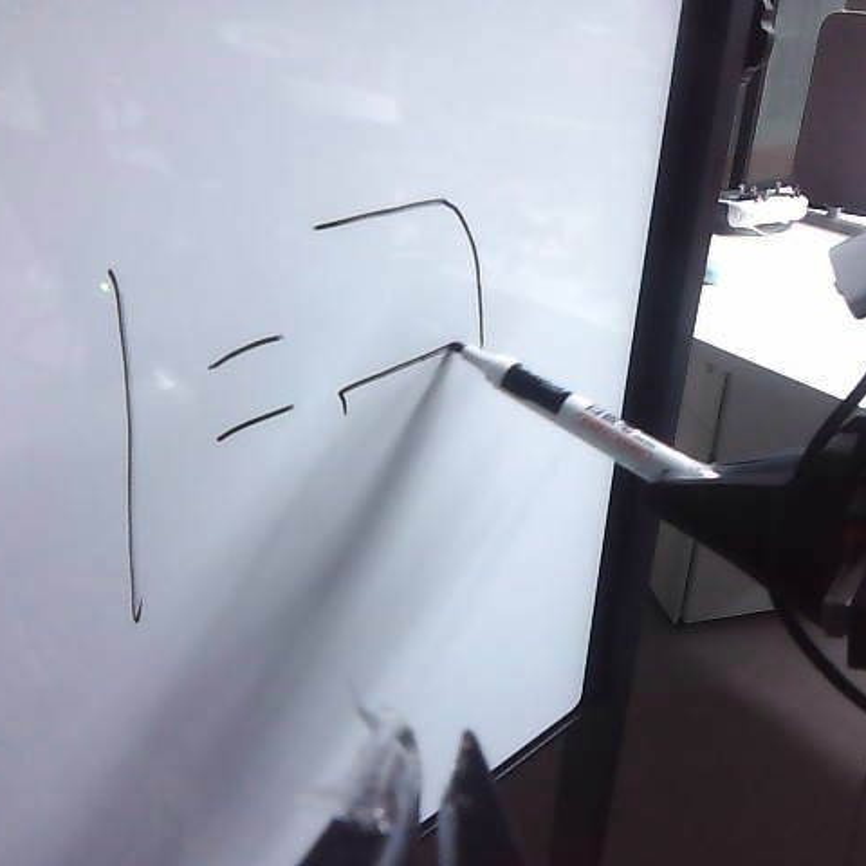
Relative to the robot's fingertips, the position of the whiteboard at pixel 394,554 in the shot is higher.
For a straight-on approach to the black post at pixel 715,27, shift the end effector 10 cm right and 6 cm up.
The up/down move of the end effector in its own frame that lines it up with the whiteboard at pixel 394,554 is 15 cm down.
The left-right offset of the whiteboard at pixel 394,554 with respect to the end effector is 5 cm left.
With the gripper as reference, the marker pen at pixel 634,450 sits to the right.
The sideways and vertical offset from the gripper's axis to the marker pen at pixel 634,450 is 5 cm right and 8 cm down.
